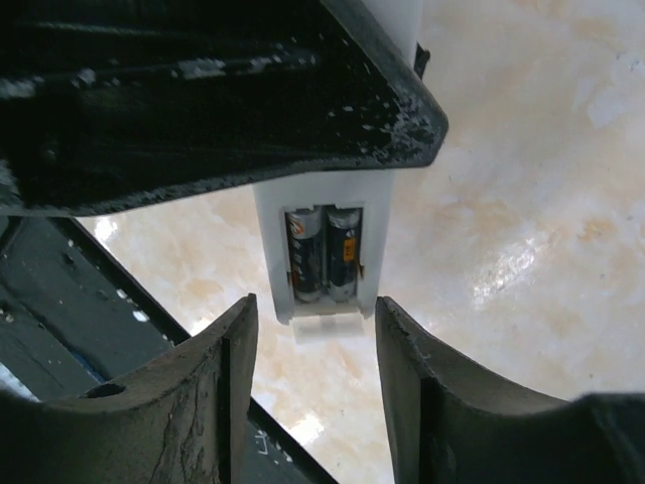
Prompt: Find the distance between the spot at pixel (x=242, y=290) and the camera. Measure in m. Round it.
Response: 0.26

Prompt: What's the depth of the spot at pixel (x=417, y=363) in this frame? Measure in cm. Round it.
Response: 9

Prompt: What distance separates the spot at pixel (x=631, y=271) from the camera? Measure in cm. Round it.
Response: 21

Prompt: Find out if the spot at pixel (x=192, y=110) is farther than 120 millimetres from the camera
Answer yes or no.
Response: No.

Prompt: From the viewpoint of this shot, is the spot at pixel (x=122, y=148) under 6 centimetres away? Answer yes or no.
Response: No.

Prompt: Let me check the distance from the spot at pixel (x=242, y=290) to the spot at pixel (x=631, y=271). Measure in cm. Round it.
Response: 20

